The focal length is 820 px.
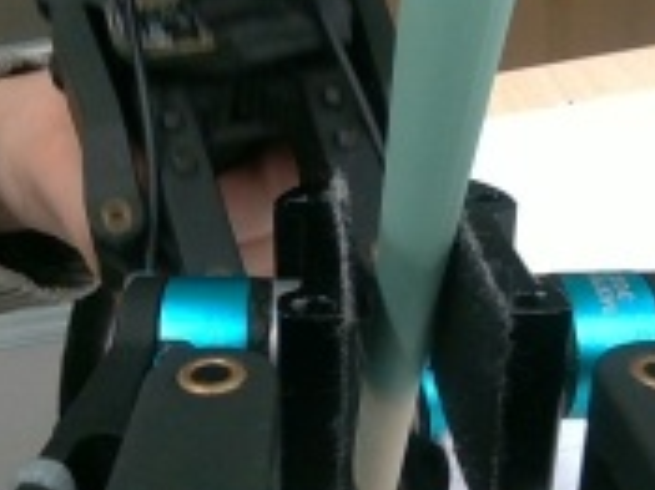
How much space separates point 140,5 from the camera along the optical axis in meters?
0.161

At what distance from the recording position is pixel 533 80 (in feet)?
1.821

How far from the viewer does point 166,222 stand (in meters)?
0.142

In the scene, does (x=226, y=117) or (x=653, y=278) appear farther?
(x=226, y=117)

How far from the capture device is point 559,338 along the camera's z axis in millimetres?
79

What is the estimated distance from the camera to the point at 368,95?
170 mm

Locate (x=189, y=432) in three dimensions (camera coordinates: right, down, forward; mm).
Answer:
(-11, 14, 62)

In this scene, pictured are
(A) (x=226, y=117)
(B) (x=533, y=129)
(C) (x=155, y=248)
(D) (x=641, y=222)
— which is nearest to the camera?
(C) (x=155, y=248)

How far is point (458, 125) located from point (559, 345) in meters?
0.024

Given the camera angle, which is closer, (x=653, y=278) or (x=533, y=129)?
(x=653, y=278)

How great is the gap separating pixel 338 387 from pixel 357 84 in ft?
0.312

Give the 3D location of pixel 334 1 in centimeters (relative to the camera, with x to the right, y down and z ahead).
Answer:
(0.2, -5.2, 17.2)

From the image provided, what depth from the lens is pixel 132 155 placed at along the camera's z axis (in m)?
0.152

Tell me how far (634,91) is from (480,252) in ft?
1.456

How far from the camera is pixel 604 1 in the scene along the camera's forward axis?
71.02 inches

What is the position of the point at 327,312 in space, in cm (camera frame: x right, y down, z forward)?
(0.0, 0.7, 8.2)

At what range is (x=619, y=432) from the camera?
2.59 inches

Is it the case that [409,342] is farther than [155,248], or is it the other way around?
[155,248]

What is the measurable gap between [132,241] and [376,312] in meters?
0.062

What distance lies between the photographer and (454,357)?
0.092 meters

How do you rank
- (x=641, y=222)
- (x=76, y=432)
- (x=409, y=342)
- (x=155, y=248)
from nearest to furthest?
(x=76, y=432) → (x=409, y=342) → (x=155, y=248) → (x=641, y=222)

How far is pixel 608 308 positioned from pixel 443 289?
1.9cm
